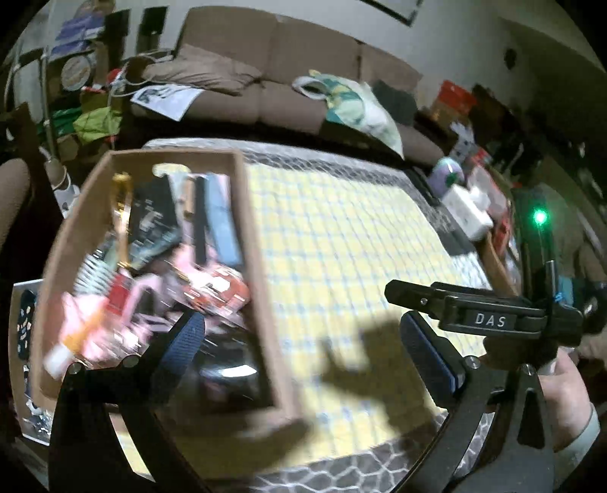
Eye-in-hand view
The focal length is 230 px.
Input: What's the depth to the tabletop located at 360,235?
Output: About 0.435 metres.
